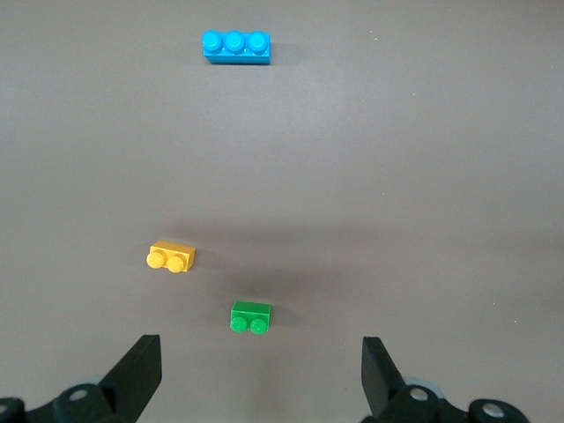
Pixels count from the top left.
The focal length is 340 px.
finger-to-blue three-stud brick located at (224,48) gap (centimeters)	43
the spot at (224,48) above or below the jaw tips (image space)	above
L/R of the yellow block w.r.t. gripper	left
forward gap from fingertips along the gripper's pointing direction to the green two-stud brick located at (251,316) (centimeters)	37
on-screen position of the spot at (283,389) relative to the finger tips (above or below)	below
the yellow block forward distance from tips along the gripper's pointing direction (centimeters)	36
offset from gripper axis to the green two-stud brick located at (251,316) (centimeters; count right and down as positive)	(-4, 13)
